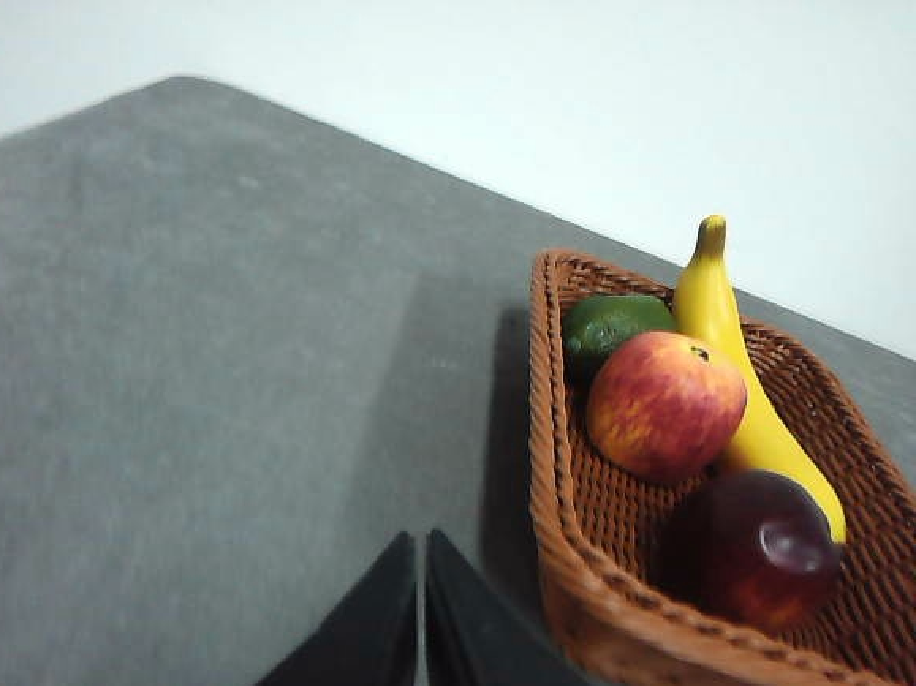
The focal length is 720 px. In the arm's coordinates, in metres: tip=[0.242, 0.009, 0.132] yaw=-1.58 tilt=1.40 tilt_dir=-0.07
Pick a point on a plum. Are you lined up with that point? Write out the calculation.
Plum: pixel (757, 550)
Where the gripper would land if it went straight down: below the image
Gap right in the image ≈ 0.143 m
Gap up in the image ≈ 0.098 m
Image right, in the arm's axes = (cos(yaw), sin(yaw)) = (cos(-1.58), sin(-1.58)) = (-0.009, -1.000)
Image up, in the arm's axes = (-sin(yaw), cos(yaw)) = (1.000, -0.009)
Move = gap right · image right + gap up · image up = 0.143 · (-0.009, -1.000) + 0.098 · (1.000, -0.009) = (0.097, -0.144) m
New position = tip + move = (0.242, 0.009) + (0.097, -0.144) = (0.339, -0.135) m
Length of the move = √(0.097² + (-0.144)²) = 0.174 m
Lined up (within 0.02 m)? 0.174 ≥ 0.02, so no
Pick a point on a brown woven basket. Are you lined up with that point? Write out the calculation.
Brown woven basket: pixel (663, 648)
Where the gripper would land if it went straight down: below the image
Gap right in the image ≈ 0.096 m
Gap up in the image ≈ 0.051 m
Image right, in the arm's axes = (cos(yaw), sin(yaw)) = (cos(-1.58), sin(-1.58)) = (-0.009, -1.000)
Image up, in the arm's axes = (-sin(yaw), cos(yaw)) = (1.000, -0.009)
Move = gap right · image right + gap up · image up = 0.096 · (-0.009, -1.000) + 0.051 · (1.000, -0.009) = (0.050, -0.096) m
New position = tip + move = (0.242, 0.009) + (0.050, -0.096) = (0.292, -0.087) m
Length of the move = √(0.050² + (-0.096)²) = 0.108 m
Lined up (within 0.02 m)? 0.108 ≥ 0.02, so no
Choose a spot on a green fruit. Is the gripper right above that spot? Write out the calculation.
Green fruit: pixel (611, 324)
Where the gripper would land if it went straight down: below the image
Gap right in the image ≈ 0.126 m
Gap up in the image ≈ 0.259 m
Image right, in the arm's axes = (cos(yaw), sin(yaw)) = (cos(-1.58), sin(-1.58)) = (-0.009, -1.000)
Image up, in the arm's axes = (-sin(yaw), cos(yaw)) = (1.000, -0.009)
Move = gap right · image right + gap up · image up = 0.126 · (-0.009, -1.000) + 0.259 · (1.000, -0.009) = (0.258, -0.128) m
New position = tip + move = (0.242, 0.009) + (0.258, -0.128) = (0.500, -0.119) m
Length of the move = √(0.258² + (-0.128)²) = 0.288 m
Lined up (within 0.02 m)? 0.288 ≥ 0.02, so no
